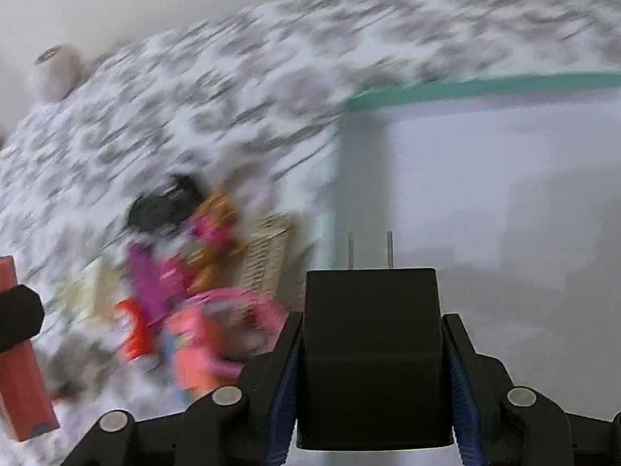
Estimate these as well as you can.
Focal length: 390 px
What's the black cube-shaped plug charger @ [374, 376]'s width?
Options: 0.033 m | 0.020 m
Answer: 0.033 m
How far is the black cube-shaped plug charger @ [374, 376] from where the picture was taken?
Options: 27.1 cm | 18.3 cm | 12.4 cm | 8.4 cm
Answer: 8.4 cm
